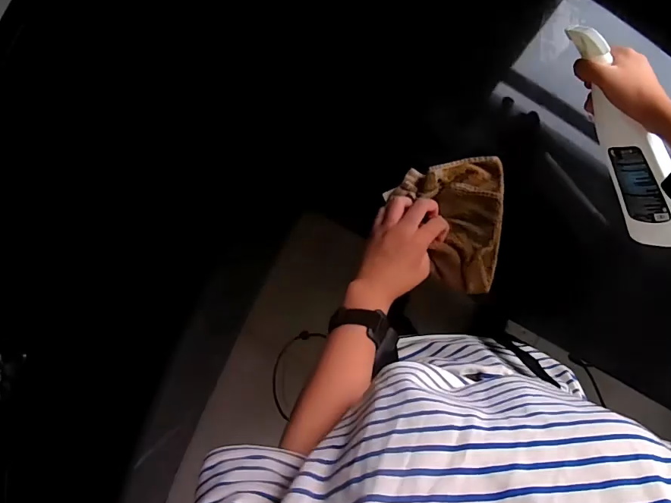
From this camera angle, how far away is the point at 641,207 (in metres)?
0.445

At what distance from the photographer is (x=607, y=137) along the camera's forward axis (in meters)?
0.431

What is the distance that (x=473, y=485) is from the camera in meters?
0.216

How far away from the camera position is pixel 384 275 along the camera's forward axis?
53.0 cm

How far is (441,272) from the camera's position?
22.97 inches

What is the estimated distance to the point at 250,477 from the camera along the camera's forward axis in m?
0.297

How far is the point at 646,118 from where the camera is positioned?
14.56 inches

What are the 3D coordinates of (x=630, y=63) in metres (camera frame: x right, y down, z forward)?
(0.282, -0.190, 0.363)

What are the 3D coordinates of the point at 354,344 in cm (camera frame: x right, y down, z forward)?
(1.9, 9.6, 47.8)

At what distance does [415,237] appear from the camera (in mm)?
543

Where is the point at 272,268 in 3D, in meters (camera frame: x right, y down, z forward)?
(-0.170, 0.044, 1.253)

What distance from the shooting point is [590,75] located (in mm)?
394
